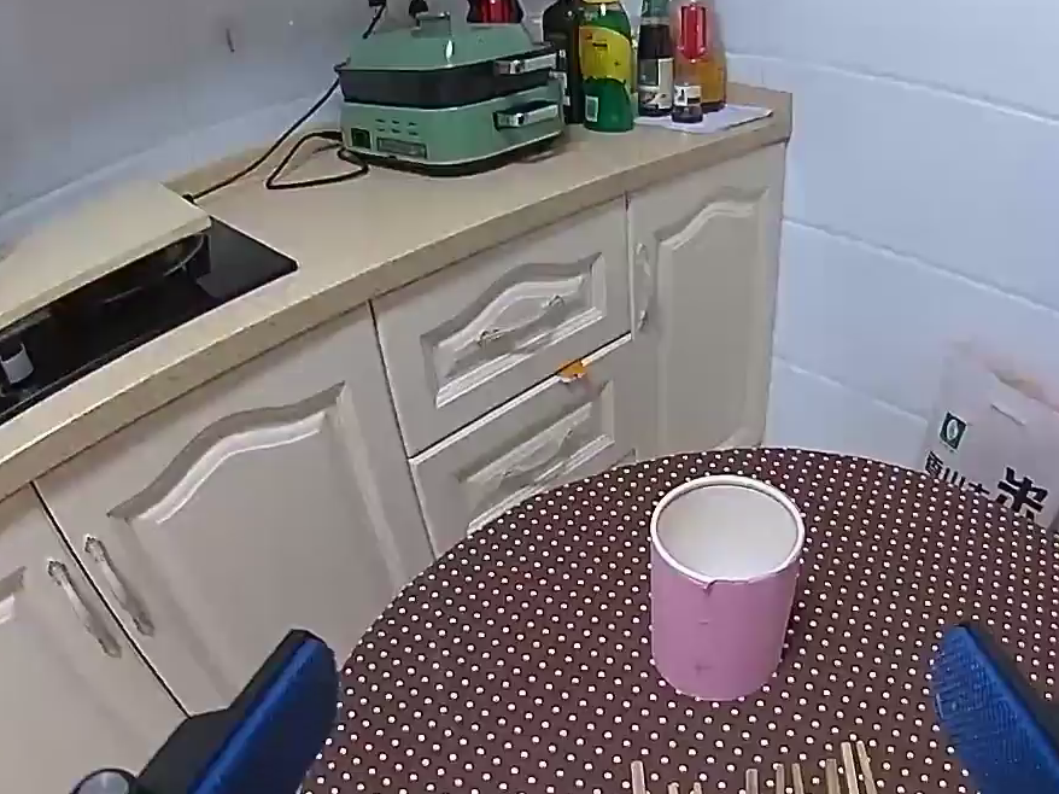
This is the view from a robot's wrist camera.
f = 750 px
<question>Compared to the green appliance near (439, 94), does the pink cup near (727, 541) lie to the left or the right in this wrist-camera image?
A. left
B. right</question>
<answer>B</answer>
<question>So to get the pink cup near (727, 541) to the green appliance near (439, 94), are we moving it closer to the camera or farther from the camera?
A. farther
B. closer</question>
<answer>A</answer>
<question>Is the width of the pink cup near (727, 541) too great for fingers that open to 16 cm?
A. Yes
B. No</question>
<answer>B</answer>
<question>To get to the green appliance near (439, 94), does the pink cup near (727, 541) need to travel up or down in the frame?
A. up
B. down</question>
<answer>A</answer>
